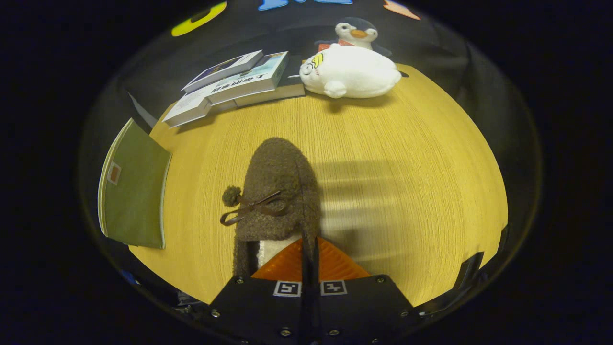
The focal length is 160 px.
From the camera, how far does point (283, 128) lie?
10.47 inches

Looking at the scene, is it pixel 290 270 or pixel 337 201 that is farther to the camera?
pixel 337 201

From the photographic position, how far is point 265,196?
0.148 m

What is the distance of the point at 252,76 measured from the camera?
0.841ft

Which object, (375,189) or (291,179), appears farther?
(375,189)

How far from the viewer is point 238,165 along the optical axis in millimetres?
249

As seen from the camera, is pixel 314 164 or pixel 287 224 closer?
pixel 287 224

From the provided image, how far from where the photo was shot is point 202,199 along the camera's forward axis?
0.234 meters

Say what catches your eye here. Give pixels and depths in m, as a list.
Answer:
- wooden table [407,143]: 0.218 m
- brown fuzzy shoe [280,191]: 0.148 m

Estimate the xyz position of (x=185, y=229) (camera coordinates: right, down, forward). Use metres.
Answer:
(-0.242, 0.113, 0.215)

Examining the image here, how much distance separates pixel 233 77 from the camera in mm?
275

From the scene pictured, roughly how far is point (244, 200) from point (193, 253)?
20.0 cm

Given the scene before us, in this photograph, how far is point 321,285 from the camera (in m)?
0.066

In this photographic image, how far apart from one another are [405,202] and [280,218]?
0.532 ft

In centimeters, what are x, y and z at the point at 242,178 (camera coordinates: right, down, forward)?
(-11.1, 0.1, 23.8)

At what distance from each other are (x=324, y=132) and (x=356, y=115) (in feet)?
0.245

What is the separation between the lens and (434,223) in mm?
164

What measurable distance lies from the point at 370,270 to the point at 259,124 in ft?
1.095
